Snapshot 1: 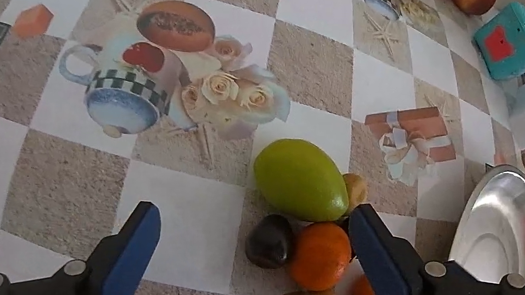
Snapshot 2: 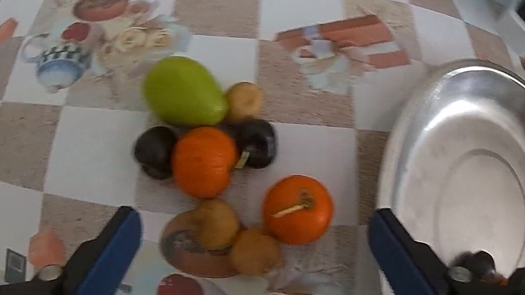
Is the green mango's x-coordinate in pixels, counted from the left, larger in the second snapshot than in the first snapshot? No.
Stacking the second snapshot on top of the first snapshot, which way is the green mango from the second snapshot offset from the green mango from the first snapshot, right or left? Left.
